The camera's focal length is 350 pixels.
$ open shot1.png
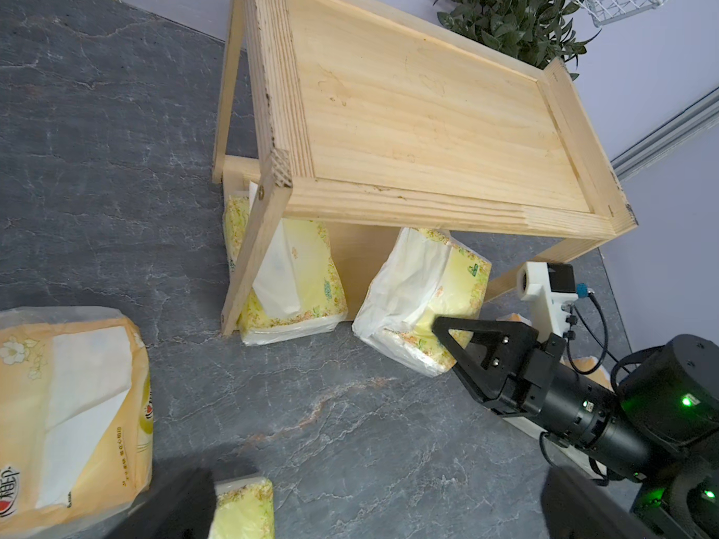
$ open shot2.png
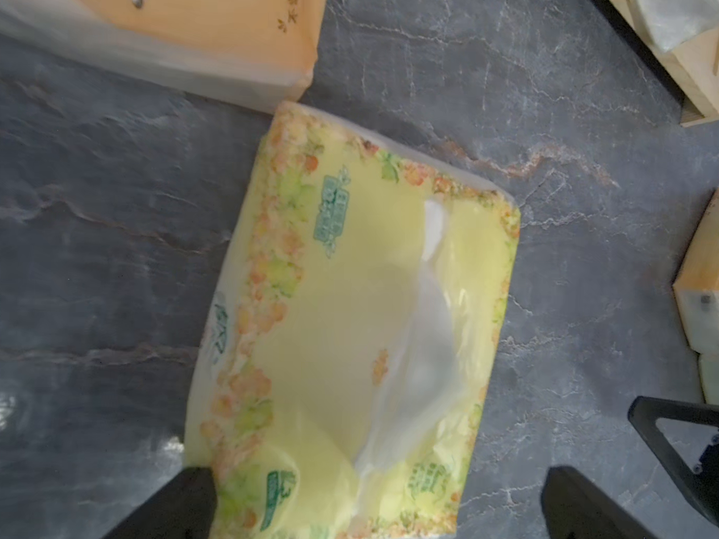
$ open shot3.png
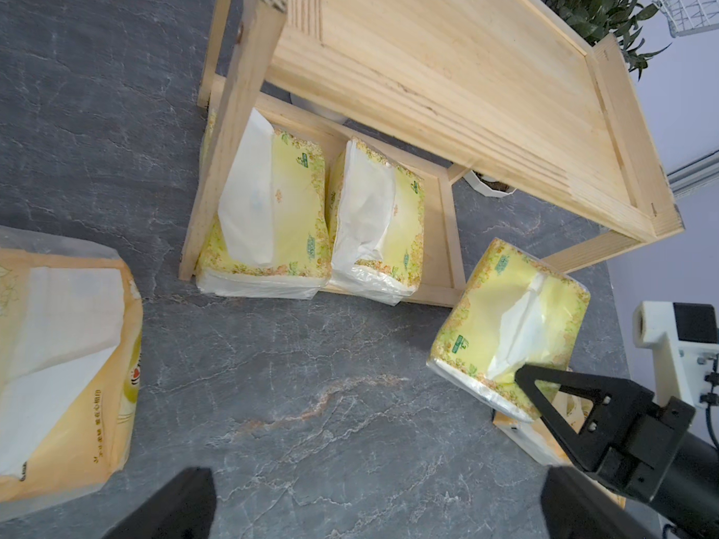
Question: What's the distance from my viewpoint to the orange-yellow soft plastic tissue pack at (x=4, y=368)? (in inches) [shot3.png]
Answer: 7.5 inches.

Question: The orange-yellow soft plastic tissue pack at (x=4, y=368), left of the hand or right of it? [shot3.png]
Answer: Left.

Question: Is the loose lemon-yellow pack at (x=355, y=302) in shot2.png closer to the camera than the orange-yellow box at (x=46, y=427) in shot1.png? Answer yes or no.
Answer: Yes.

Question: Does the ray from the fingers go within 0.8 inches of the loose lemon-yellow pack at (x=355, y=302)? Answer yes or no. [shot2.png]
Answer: No.

